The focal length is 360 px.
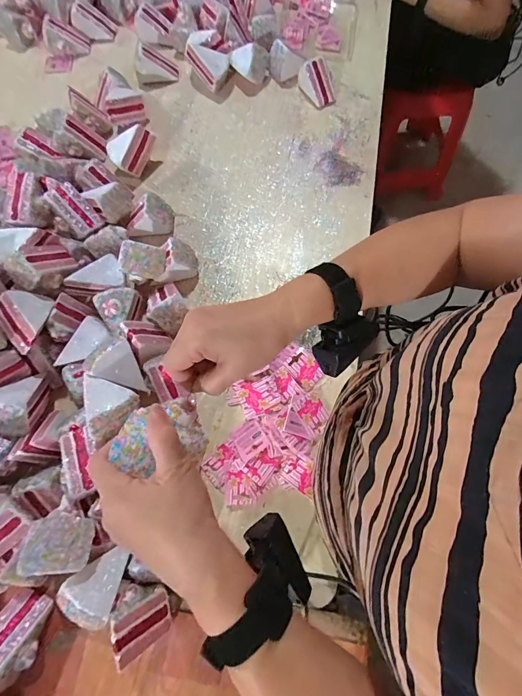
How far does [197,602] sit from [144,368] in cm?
34.0

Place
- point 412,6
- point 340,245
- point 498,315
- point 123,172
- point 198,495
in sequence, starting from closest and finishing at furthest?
1. point 498,315
2. point 198,495
3. point 340,245
4. point 123,172
5. point 412,6

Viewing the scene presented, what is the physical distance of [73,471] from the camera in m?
0.534

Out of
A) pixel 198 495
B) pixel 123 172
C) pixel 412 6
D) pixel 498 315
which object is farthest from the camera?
pixel 412 6

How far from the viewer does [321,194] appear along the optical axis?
2.197ft

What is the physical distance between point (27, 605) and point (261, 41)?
3.551 feet

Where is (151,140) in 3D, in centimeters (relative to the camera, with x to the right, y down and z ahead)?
(-20.1, -39.7, 66.4)

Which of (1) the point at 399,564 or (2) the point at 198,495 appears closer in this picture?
(1) the point at 399,564

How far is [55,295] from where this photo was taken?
597 mm

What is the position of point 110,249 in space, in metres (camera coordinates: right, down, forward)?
(-0.252, -0.176, 0.634)

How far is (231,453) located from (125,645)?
0.229 meters

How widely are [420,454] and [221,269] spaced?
1.654 feet

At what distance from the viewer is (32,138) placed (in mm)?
697

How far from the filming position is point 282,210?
0.665 meters

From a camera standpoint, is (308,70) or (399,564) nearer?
(399,564)

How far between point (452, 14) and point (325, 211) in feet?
2.178

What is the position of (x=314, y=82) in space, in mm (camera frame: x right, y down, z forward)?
(115, -553, 678)

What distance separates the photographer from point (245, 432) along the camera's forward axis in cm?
56.8

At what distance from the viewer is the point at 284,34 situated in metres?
0.767

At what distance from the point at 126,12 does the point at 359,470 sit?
1.099 metres

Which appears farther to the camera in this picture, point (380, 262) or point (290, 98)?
point (290, 98)

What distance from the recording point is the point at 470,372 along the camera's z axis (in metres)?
0.206

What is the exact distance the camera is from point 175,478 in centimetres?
29.0
